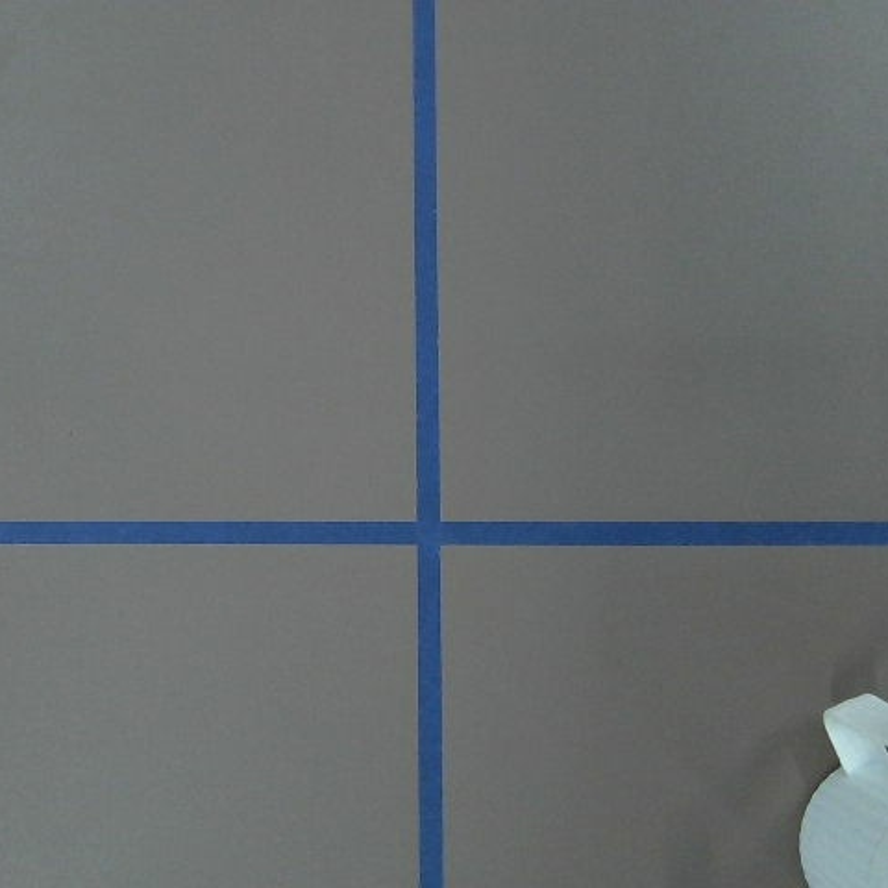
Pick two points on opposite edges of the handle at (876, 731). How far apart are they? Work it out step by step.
Physical span ~ 2.5 cm
Edges: (873, 697), (880, 759)
Span in the image = sqrt((880 - 873)**2 + (759 - 697)**2) = 62 px
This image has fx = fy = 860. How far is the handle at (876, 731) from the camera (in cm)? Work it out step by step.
Distance = focal length * physical span / span in the image = 860 * 2.5 / 62 = 34.7 cm
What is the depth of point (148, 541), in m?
0.377
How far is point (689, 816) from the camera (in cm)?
35.4
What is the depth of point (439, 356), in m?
0.376
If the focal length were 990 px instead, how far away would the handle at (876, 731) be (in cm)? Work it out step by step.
Distance = focal length * physical span / span in the image = 990 * 2.5 / 62 = 39.9 cm
